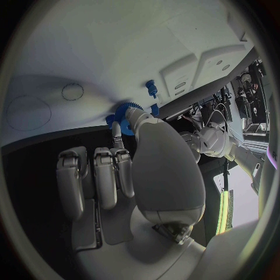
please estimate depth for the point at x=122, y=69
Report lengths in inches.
It's roughly 2.6in from the lens.

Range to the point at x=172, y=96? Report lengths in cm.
Roughly 17.6cm from the viewpoint.

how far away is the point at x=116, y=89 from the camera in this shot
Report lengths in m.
Approximately 0.093m.

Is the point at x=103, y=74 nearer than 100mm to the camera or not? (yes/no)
Yes

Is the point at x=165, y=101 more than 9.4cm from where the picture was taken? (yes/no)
Yes

